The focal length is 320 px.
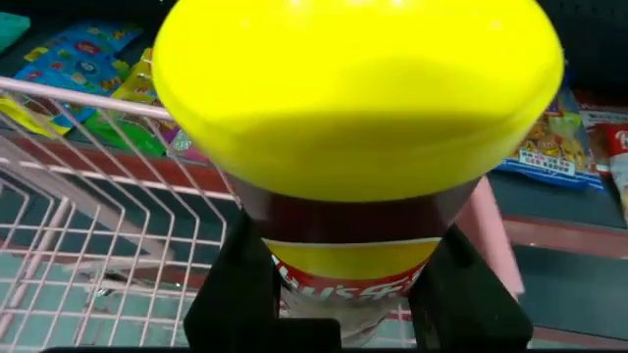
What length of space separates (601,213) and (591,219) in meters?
0.021

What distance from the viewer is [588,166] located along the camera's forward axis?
43.3 cm

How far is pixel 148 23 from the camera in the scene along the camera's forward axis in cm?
54.2

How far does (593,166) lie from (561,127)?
0.221 ft

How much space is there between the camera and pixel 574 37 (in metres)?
0.508

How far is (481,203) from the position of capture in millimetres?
173

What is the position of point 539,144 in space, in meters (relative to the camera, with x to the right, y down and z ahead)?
(0.315, -0.055, 0.445)

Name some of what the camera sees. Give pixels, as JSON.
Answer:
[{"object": "chip can", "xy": [358, 98]}]

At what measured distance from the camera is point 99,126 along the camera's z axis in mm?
431

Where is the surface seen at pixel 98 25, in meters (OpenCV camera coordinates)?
(-0.356, -0.262, 0.522)

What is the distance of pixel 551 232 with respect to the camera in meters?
0.429

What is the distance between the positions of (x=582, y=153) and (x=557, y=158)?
1.56 inches

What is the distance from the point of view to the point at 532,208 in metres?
0.431

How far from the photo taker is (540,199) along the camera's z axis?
437mm
